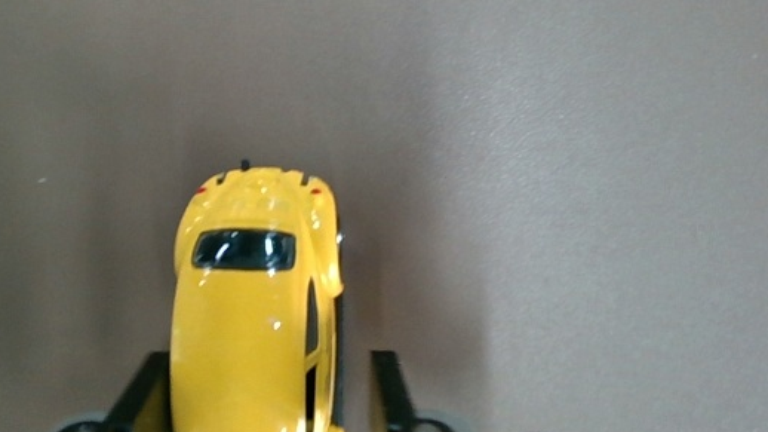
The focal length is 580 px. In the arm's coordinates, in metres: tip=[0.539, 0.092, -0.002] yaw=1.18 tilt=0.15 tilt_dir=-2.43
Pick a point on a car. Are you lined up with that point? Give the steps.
Car: at (254, 305)
Where the gripper would land: (272, 378)
Gap right in the image ~ 0.005 m, ignoring height (the point only appears left of the landing spot because of the viewpoint)
Gap up in the image ~ 0.031 m
Image right, in the arm's axes = (cos(yaw), sin(yaw)) = (cos(1.18), sin(1.18)) = (0.381, 0.925)
Image up, in the arm's axes = (-sin(yaw), cos(yaw)) = (-0.925, 0.381)
Move = gap right * image right + gap up * image up = 0.005 * (0.381, 0.925) + 0.031 * (-0.925, 0.381) = (-0.027, 0.016) m
Goal = tip + move = (0.539, 0.092) + (-0.027, 0.016) = (0.512, 0.108) m
Distance to move = sqrt((-0.027)**2 + 0.016**2) = 0.031 m
Lined up (within 0.02 m)? 0.031 >= 0.02, so no
